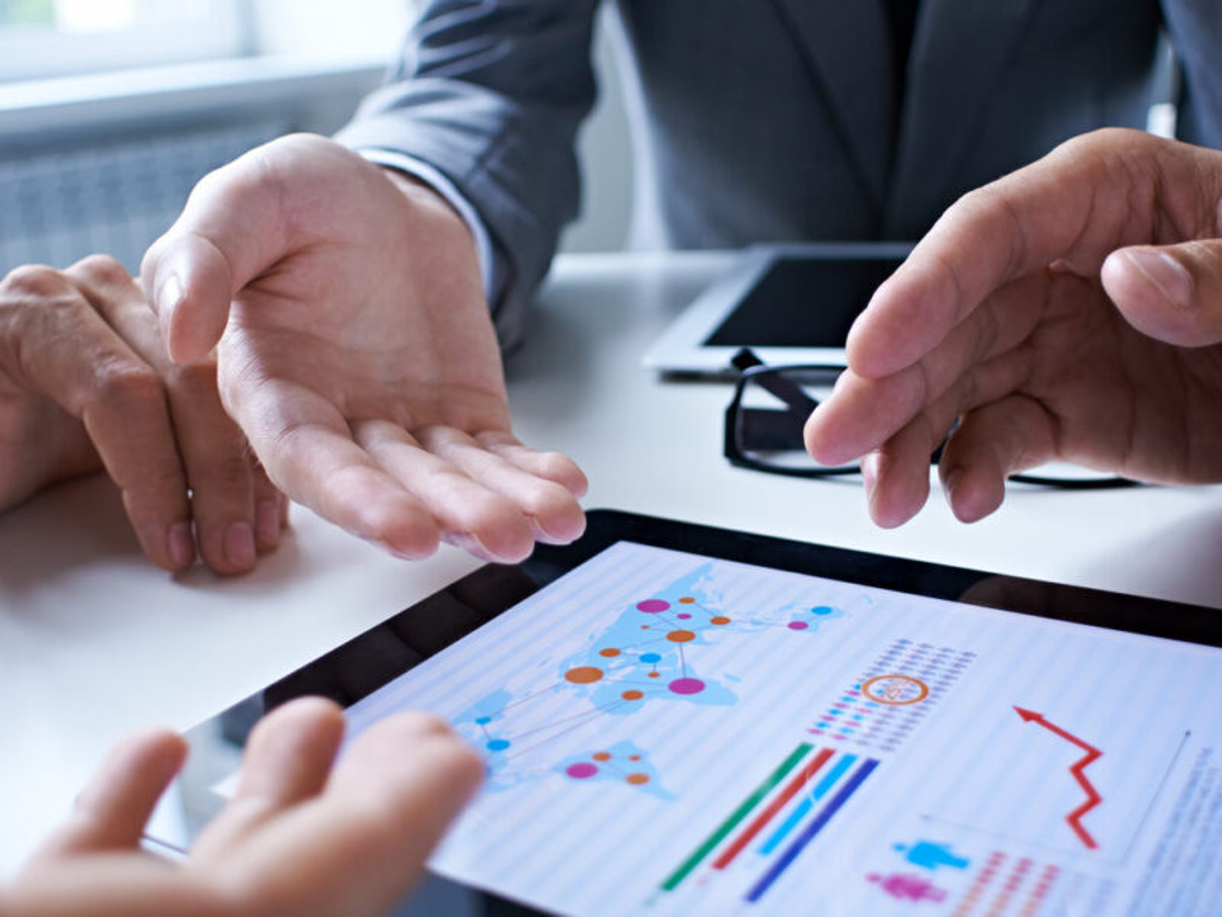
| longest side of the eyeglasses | 14.8 cm |
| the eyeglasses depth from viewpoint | 63.7 cm |
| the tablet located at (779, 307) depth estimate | 77.0 cm |
